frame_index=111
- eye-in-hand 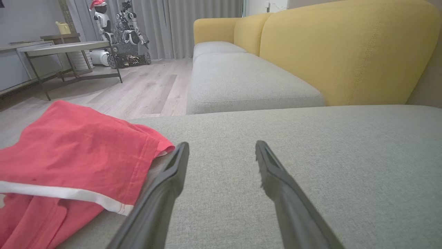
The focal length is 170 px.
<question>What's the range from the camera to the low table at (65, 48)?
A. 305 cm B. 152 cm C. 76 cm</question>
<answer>B</answer>
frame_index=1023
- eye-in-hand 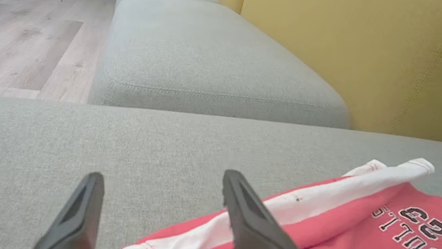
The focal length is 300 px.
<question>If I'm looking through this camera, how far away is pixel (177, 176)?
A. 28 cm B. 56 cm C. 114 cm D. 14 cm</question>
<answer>A</answer>
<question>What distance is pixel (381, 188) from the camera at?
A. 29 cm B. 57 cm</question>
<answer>A</answer>
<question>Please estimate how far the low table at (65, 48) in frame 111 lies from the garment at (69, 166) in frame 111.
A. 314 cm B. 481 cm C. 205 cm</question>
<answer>C</answer>
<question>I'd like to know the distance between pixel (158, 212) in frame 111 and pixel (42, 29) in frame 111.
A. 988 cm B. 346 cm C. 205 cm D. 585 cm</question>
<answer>B</answer>
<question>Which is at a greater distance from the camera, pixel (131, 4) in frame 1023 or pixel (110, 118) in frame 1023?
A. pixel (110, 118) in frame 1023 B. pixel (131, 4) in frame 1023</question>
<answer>B</answer>
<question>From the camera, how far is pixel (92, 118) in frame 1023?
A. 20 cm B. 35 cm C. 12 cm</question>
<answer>B</answer>
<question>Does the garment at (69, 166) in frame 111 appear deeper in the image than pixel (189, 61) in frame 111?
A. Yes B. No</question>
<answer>B</answer>
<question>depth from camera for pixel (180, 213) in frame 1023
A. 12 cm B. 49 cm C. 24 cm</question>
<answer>C</answer>
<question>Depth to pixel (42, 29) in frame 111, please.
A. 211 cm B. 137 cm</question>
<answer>A</answer>
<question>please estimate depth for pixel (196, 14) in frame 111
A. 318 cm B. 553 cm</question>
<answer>A</answer>
